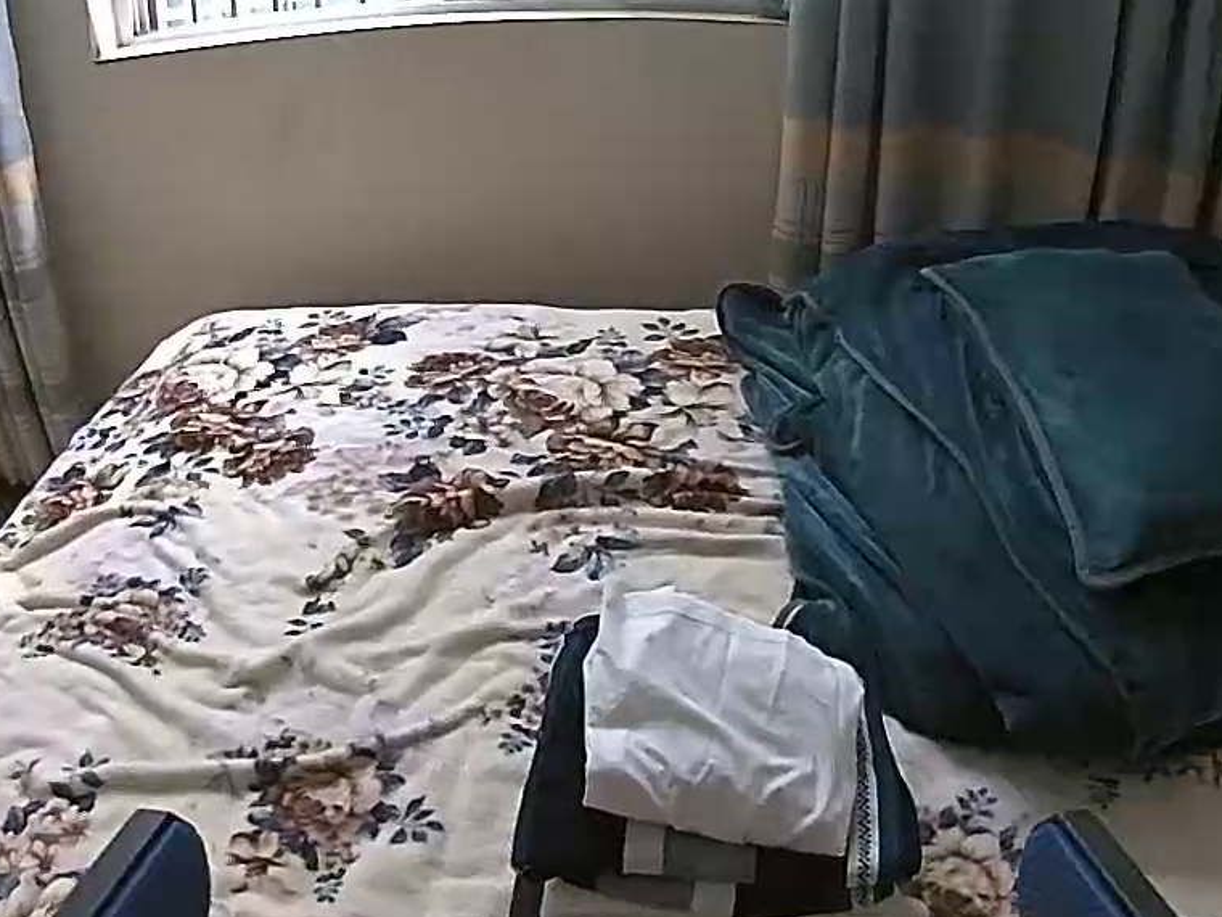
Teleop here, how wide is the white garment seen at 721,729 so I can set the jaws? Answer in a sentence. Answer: The estimated width of the white garment seen at 721,729 is 22.1cm.
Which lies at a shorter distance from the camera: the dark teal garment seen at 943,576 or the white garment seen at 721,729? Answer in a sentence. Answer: Comparing the dark teal garment seen at 943,576 with the white garment seen at 721,729, the nearer to the camera is the white garment.
